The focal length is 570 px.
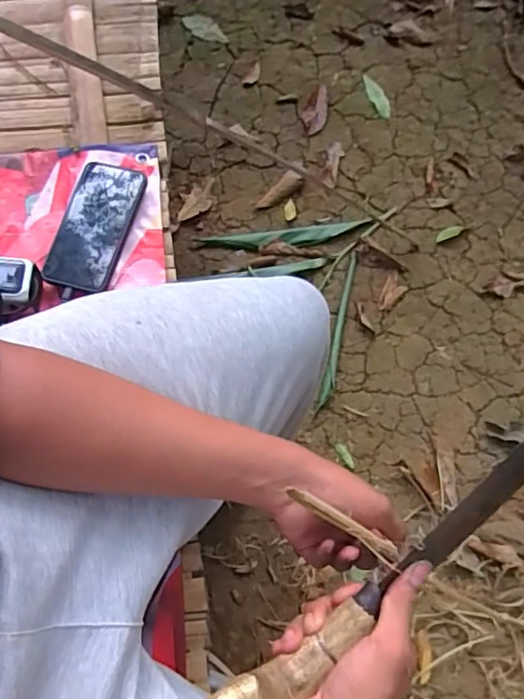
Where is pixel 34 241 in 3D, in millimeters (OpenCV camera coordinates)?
(-271, -116, 653)

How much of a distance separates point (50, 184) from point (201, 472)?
44.0 centimetres

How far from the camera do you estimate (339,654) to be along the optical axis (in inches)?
14.47

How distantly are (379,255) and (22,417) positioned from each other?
964 millimetres

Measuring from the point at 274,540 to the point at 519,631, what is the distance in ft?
1.439

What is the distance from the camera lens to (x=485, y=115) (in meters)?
1.390

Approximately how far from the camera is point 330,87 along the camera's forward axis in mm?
1363

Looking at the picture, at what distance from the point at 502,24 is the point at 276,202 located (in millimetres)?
706

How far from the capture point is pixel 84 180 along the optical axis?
68.5 centimetres

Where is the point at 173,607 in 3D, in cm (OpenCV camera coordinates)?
(-8.8, 25.0, 50.7)

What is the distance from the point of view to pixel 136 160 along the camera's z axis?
69.7 centimetres

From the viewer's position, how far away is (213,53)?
4.513 feet

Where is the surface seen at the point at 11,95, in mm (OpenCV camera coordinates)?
(-325, -310, 733)

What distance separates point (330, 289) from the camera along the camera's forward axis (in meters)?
1.185

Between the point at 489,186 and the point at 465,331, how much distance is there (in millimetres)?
339

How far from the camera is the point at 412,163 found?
1.321 metres

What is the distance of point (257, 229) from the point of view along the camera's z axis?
1.223m

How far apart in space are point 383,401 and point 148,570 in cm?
75.8
